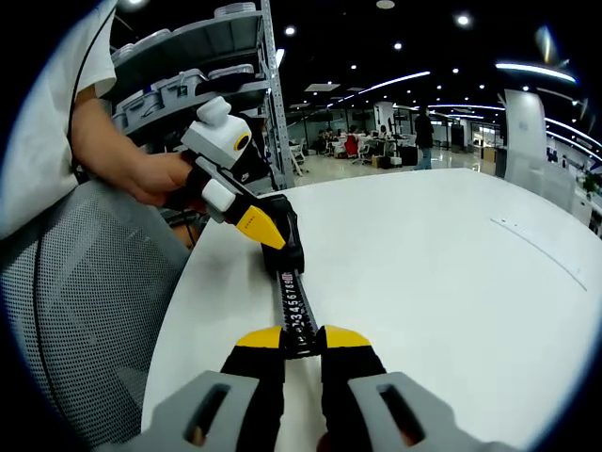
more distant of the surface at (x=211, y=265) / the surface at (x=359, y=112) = The surface at (x=359, y=112).
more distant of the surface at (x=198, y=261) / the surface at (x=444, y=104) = The surface at (x=444, y=104).
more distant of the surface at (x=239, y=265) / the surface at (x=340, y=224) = The surface at (x=340, y=224).
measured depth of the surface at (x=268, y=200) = 22.6 cm.
